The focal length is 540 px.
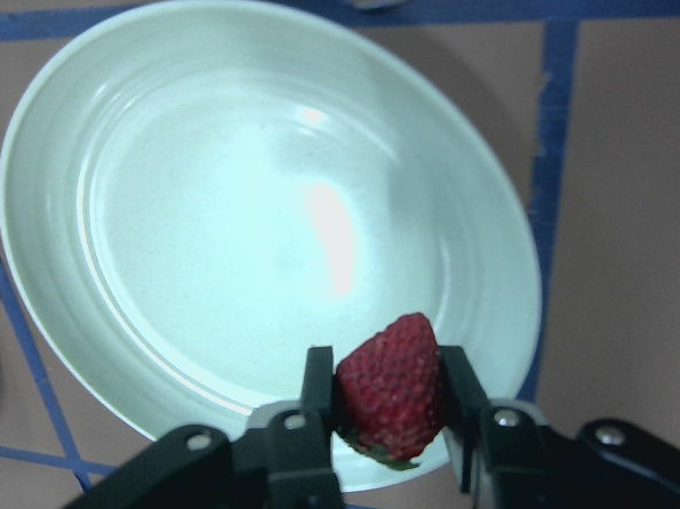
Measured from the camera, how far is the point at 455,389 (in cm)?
12.9

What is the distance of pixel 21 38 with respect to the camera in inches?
7.59

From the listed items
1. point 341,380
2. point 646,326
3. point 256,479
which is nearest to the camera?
point 256,479

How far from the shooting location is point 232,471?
0.342 ft

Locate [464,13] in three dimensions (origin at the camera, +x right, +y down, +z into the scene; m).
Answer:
(0.037, -0.071, 0.156)

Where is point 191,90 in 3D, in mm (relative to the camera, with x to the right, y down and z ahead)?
(-50, -55, 179)

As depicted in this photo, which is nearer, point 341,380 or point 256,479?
point 256,479

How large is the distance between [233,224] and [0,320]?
0.151 m

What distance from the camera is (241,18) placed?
0.155 metres

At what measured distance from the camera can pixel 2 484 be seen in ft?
1.117

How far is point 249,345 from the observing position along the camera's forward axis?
0.228m

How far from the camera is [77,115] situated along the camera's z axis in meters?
0.187

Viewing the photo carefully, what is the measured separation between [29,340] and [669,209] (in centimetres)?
28.6

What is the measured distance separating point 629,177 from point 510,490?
12.3cm

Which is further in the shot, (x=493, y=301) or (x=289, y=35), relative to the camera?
(x=493, y=301)

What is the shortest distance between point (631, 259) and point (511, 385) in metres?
0.059

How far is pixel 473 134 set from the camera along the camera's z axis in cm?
15.1

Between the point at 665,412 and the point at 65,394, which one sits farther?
the point at 65,394

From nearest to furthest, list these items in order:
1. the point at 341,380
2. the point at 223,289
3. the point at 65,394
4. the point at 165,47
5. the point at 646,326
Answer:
the point at 341,380
the point at 165,47
the point at 646,326
the point at 223,289
the point at 65,394

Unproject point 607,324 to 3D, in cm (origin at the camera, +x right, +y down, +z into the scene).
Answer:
(9.7, 2.6, 19.3)

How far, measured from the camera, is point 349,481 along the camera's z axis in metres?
0.224

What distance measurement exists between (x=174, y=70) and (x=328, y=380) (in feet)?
0.371

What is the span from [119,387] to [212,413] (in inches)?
1.66
